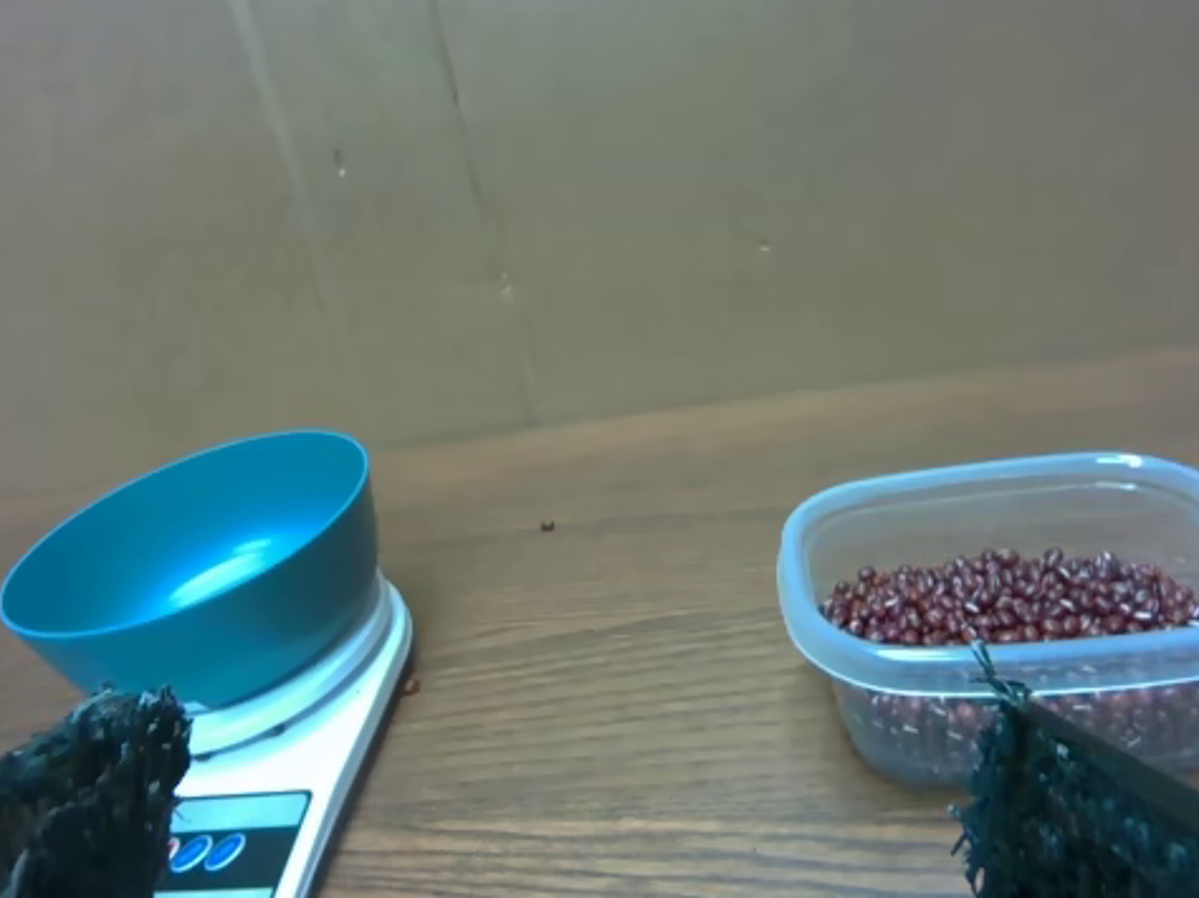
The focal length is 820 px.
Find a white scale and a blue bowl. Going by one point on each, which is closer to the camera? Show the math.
White scale: at (282, 744), depth: about 34.8 cm
Blue bowl: at (198, 623), depth: about 31.4 cm
Compare the depths: 31.4 < 34.8
Closer: blue bowl
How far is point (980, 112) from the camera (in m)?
0.52
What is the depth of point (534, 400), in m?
0.65
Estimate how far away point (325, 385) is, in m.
0.67
